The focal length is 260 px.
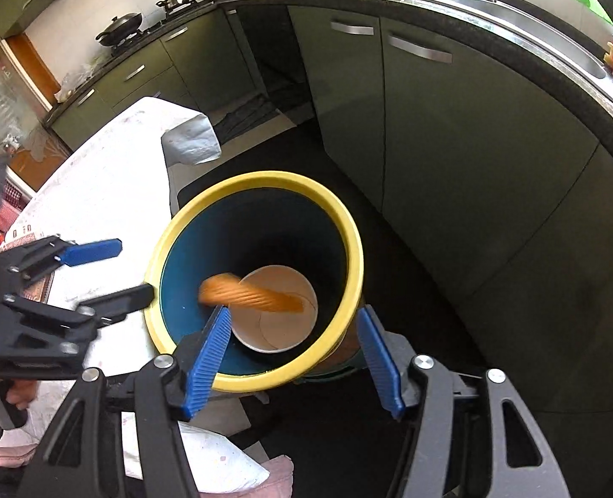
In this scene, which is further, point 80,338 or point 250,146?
point 250,146

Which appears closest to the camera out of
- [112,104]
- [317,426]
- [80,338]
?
[80,338]

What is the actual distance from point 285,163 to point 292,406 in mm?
997

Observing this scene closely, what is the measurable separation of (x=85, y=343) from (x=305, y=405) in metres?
0.778

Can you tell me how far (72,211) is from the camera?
0.293 m

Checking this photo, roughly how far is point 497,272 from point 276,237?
0.438 metres

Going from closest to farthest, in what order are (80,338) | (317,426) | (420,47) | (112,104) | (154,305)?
(80,338), (154,305), (420,47), (317,426), (112,104)

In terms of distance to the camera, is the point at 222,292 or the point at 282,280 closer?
the point at 222,292

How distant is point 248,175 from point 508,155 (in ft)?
1.187

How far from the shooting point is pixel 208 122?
49.2cm

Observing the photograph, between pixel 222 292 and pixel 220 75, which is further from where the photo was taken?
pixel 220 75

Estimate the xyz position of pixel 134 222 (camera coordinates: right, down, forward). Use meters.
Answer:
(-0.205, -0.032, 0.264)

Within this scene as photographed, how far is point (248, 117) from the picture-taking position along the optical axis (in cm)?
142.2

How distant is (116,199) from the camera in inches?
10.42

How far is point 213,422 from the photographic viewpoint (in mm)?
730

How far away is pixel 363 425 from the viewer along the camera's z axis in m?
0.651

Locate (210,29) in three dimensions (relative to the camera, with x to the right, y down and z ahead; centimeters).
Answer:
(-52.2, -123.9, 100.8)

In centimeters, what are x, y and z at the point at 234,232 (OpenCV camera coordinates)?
(-9.4, -2.2, 33.3)

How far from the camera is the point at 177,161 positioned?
0.513m

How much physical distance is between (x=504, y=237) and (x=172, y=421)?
0.500 meters

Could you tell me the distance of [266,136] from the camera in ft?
4.270

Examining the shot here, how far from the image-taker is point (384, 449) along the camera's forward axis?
0.596 metres

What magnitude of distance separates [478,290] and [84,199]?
0.806 metres
